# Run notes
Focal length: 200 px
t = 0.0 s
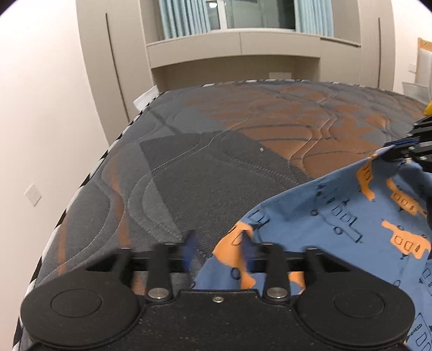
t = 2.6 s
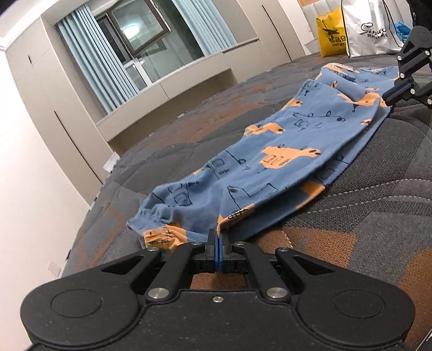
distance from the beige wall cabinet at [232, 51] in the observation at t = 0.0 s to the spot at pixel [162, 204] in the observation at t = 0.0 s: 140.4 cm.
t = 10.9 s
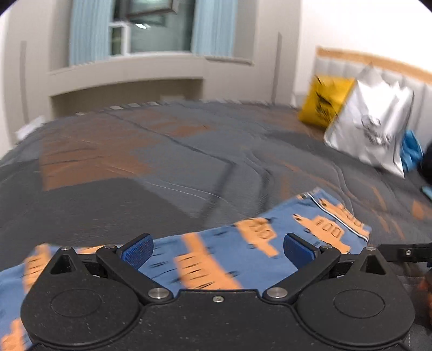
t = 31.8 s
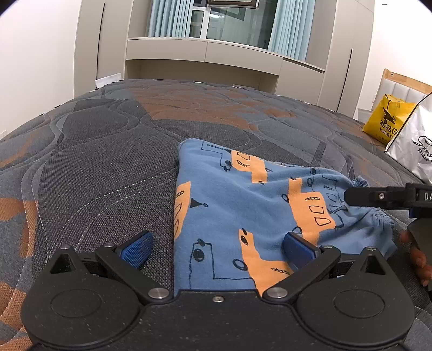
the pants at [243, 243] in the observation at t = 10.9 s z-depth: 22.4 cm.
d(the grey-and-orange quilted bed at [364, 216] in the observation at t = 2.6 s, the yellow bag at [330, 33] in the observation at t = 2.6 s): 113.6 cm.
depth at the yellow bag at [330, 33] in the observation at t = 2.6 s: 71.8 cm.
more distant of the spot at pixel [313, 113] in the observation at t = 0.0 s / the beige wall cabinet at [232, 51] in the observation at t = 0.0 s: The beige wall cabinet at [232, 51] in the observation at t = 0.0 s.
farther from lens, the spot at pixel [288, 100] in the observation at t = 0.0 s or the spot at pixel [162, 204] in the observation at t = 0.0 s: The spot at pixel [288, 100] in the observation at t = 0.0 s.
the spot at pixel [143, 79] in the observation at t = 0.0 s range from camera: 129.6 cm.
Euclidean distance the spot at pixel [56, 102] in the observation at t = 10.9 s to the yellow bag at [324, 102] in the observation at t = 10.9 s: 193.7 cm.
